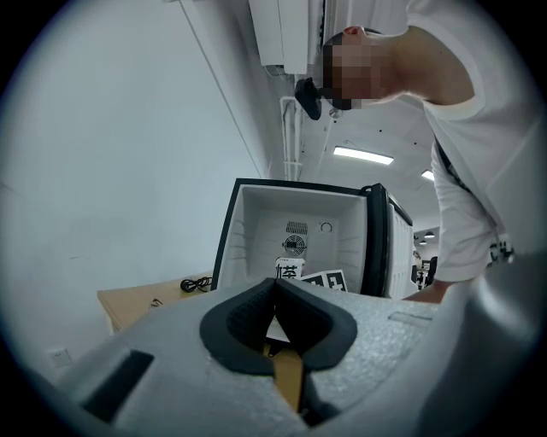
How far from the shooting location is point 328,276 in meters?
0.233

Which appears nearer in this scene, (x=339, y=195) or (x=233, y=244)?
(x=339, y=195)

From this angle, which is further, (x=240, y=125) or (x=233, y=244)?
(x=240, y=125)

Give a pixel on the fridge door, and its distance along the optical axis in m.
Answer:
[376,242], 0.253 m

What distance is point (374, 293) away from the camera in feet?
0.717

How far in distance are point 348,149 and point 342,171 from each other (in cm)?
201.3

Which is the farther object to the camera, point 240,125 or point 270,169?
point 270,169

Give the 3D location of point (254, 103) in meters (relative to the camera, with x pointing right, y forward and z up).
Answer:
(-0.255, 1.381, 1.515)

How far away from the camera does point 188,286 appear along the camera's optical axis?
49.3 centimetres

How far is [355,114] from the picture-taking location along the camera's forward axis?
1.897 meters

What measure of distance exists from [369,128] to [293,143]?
181.9 cm

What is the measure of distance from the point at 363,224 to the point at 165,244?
91.9 cm

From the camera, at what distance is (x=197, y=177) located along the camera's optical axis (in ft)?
2.691

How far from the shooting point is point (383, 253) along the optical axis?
231mm

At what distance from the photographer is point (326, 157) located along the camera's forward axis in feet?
10.958

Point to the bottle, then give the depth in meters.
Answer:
[291,270], 0.315 meters

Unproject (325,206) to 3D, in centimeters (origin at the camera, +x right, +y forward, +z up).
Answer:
(17.3, 41.3, 3.7)

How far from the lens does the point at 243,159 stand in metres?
1.465

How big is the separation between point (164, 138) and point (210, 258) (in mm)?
983
